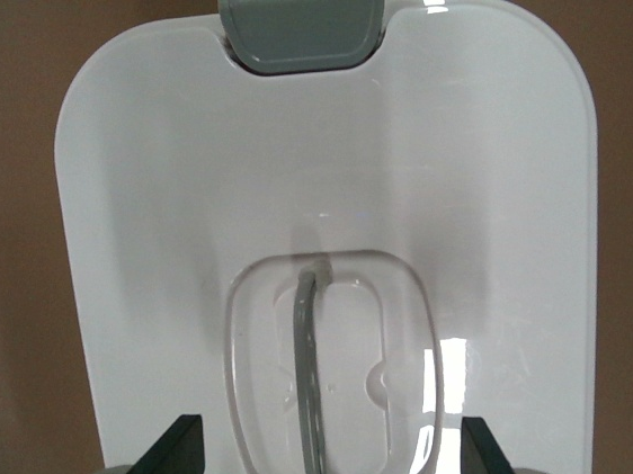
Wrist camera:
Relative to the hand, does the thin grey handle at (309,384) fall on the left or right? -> left
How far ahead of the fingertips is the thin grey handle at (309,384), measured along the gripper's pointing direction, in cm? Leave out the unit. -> 2.6
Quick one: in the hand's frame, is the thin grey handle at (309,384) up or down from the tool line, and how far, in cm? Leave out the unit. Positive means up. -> 1.3
